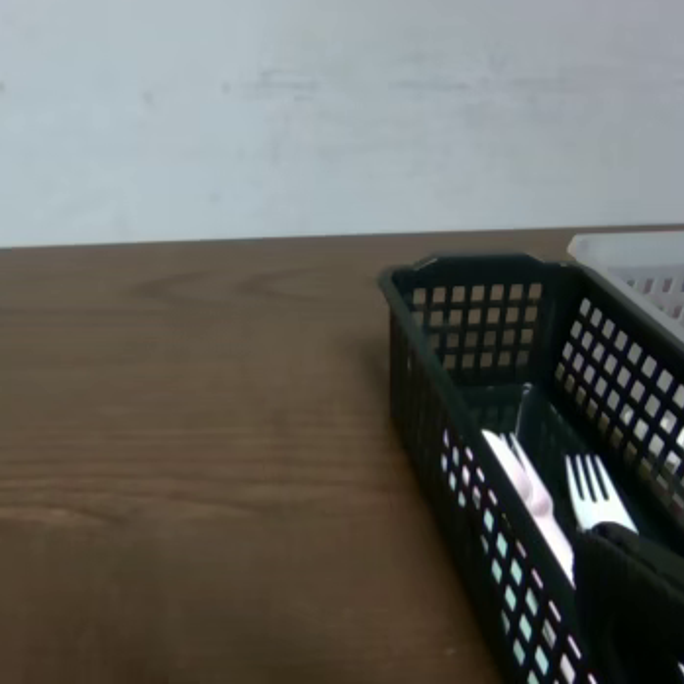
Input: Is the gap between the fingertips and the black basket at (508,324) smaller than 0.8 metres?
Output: yes
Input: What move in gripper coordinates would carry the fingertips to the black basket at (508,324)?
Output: right: 0.147 metres, down: 0.095 metres, forward: 0.282 metres
